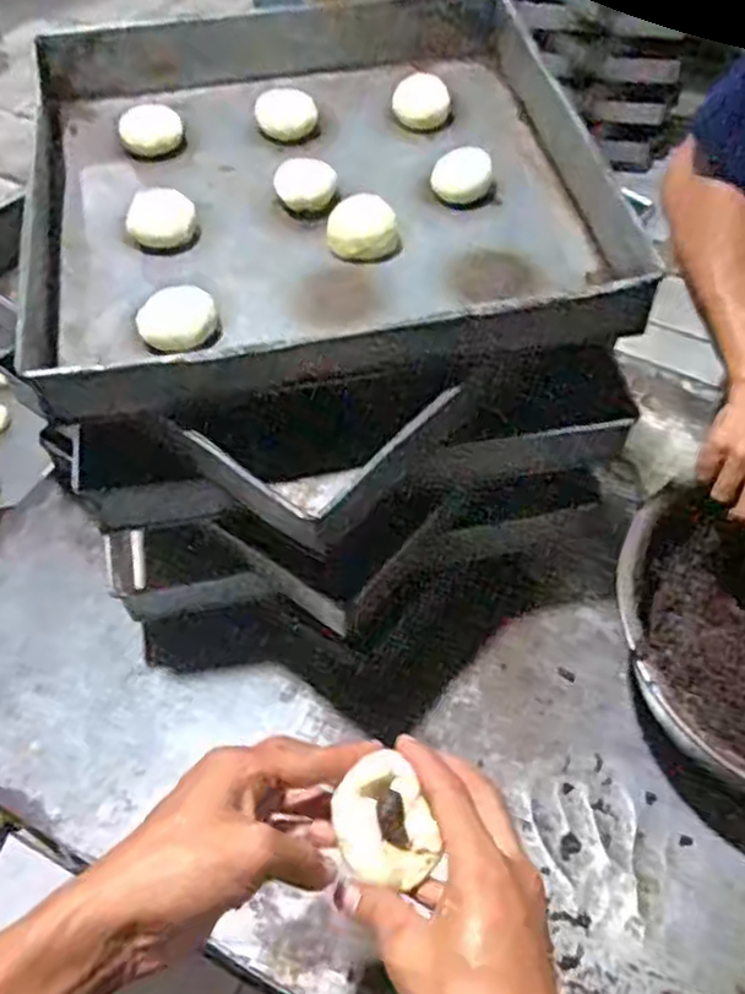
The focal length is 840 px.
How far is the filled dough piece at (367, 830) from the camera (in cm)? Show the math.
Edge pixels: (359, 760), (414, 890)
Actual size ~ 7.7 cm
Size in the image = sqrt((414 - 359)**2 + (890 - 760)**2) = 141 px
Distance from the camera = focal length * actual size / size in the image = 840 * 7.7 / 141 = 45.9 cm
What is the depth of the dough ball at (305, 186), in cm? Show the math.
Edge pixels: (273, 185), (337, 185)
Actual size ~ 5.6 cm
Size in the image = 337 - 273 = 64 px
Distance from the camera = focal length * actual size / size in the image = 840 * 5.6 / 64 = 73.5 cm
